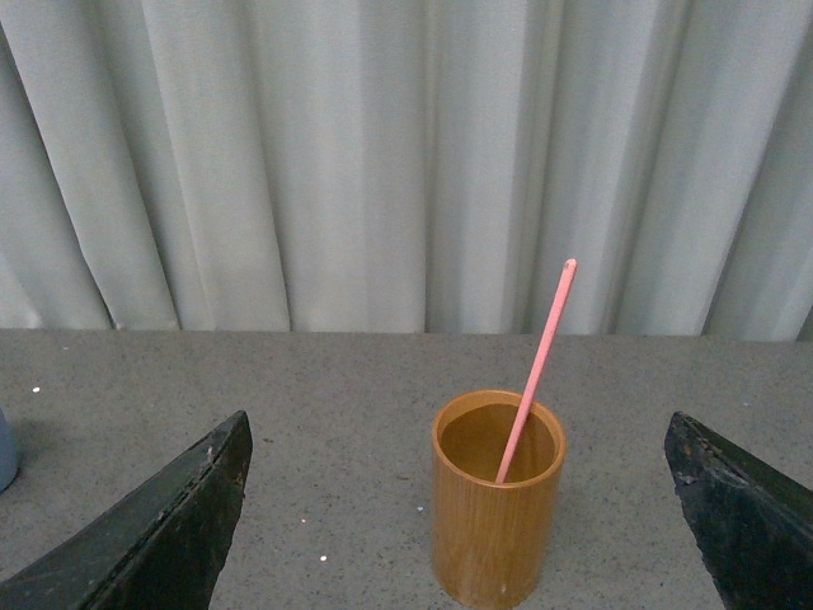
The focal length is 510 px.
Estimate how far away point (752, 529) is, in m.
0.077
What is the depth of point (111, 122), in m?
0.518
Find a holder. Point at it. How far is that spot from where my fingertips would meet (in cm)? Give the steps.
Where the fingertips would meet: pixel (446, 424), depth ≈ 10.0 cm
Holder: pixel (494, 514), depth ≈ 28.6 cm
Forward = object depth − fingertip depth = 28.6 − 10.0 = 18.6 cm
Right of the fingertips ≈ 4.2 cm
Down from the fingertips ≈ 9.3 cm
Straight-line distance = √(forward² + right² + down²) = √(18.6² + 4.2² + 9.3²) = 21.2 cm
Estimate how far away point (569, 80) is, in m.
0.525
